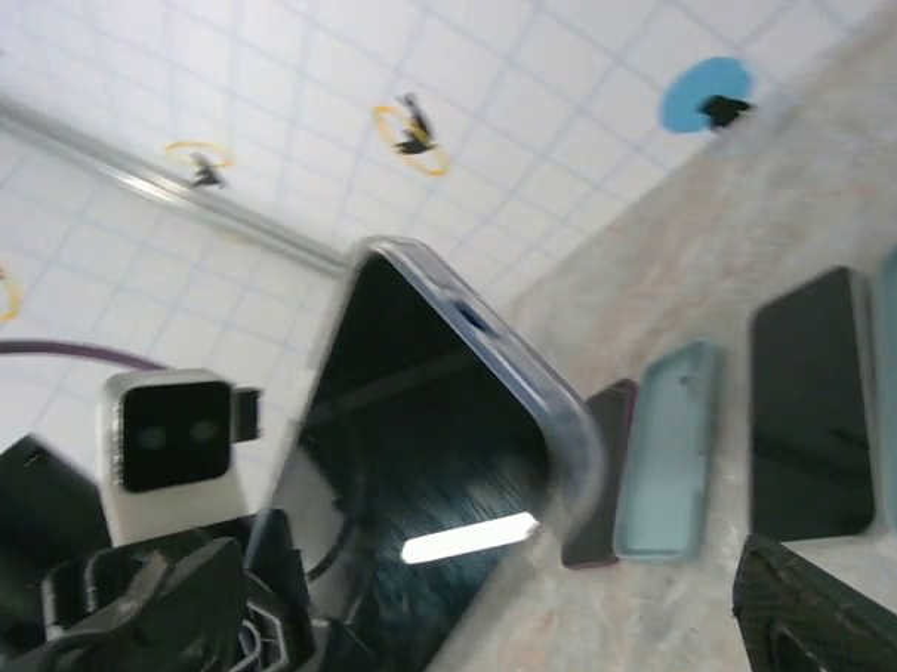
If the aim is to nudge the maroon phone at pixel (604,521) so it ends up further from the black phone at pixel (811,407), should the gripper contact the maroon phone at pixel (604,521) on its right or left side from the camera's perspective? right
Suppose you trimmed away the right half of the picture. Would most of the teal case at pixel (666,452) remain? no
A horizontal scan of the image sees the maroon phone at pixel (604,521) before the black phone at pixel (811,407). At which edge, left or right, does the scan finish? right
